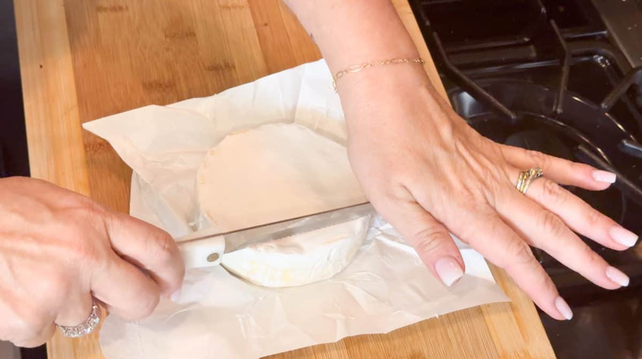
Operator: I'm wondering how far the silver ring at <83, 326> is from the gold chain bracelet at <373, 64>. Answer in centimetres.
Robot: 21.0
Operator: please estimate depth for the silver ring at <83, 326>
Answer in centimetres.
Robot: 40.2
Operator: Roughly how long would you say the silver ring at <83, 326> is in centimetres?
Robot: 2.1
